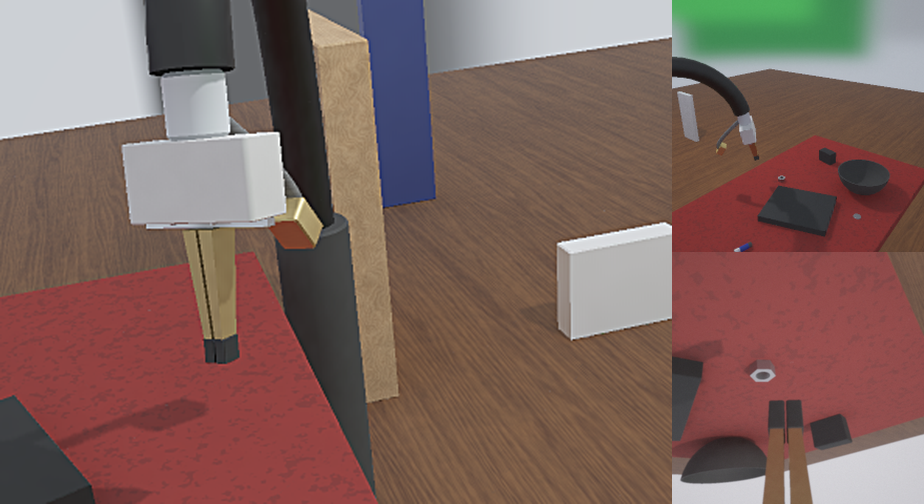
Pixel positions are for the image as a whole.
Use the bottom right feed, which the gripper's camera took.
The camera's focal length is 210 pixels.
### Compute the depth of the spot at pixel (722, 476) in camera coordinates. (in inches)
Estimated at 20.2 in.

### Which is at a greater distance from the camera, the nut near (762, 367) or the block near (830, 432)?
the block

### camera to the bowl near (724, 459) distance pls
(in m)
Roughly 0.378 m.

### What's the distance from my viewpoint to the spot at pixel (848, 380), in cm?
Looks like 30.7 cm.

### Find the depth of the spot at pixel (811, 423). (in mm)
Close to 438 mm.

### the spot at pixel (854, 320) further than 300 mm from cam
no

